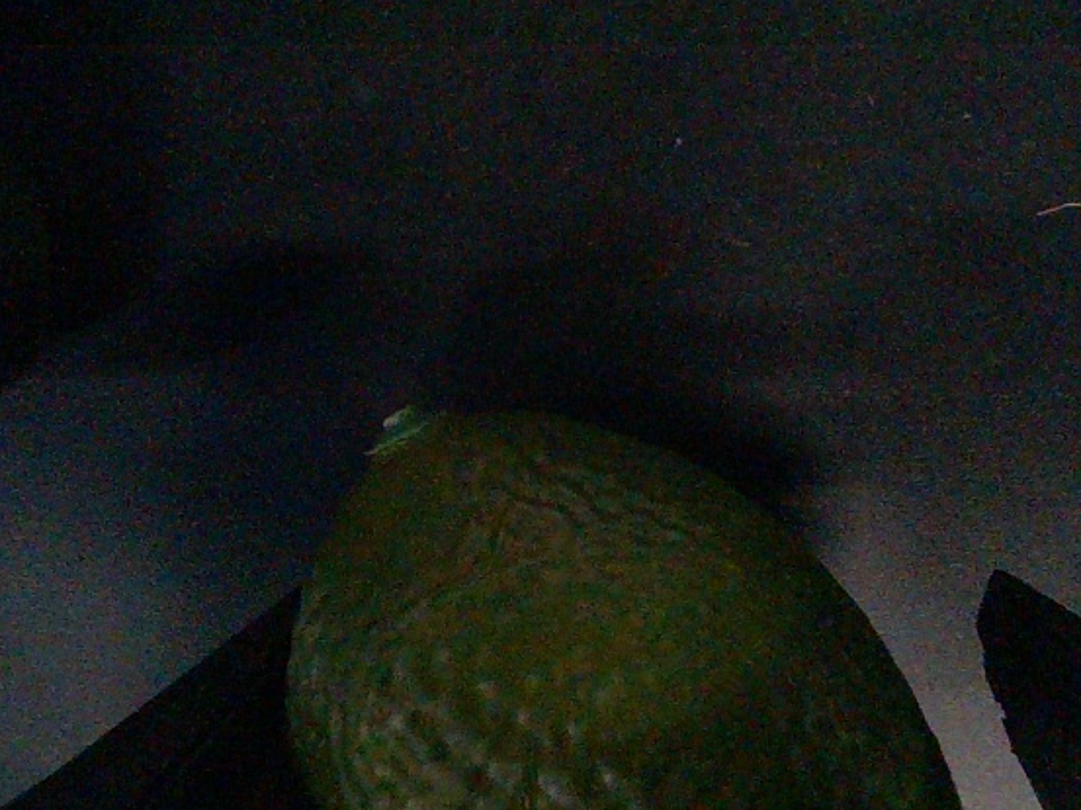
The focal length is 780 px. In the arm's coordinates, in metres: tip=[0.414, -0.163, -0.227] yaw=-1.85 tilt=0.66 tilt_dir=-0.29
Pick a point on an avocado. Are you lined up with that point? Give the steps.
Avocado: pixel (599, 726)
Where the gripper would land if it went straight down: (640, 594)
Offset right in the image ≈ -0.006 m
Offset up in the image ≈ -0.007 m
Image right, in the arm's axes = (cos(yaw), sin(yaw)) = (cos(-1.85), sin(-1.85)) = (-0.276, -0.961)
Image up, in the arm's axes = (-sin(yaw), cos(yaw)) = (0.961, -0.276)
Move = offset right · image right + offset up · image up = -0.006 · (-0.276, -0.961) + (-0.007) · (0.961, -0.276) = (-0.005, 0.008) m
New position = tip + move = (0.414, -0.163) + (-0.005, 0.008) = (0.409, -0.155) m
Length of the move = √((-0.005)² + 0.008²) = 0.009 m
Lined up (within 0.02 m)? 0.009 < 0.02, so yes
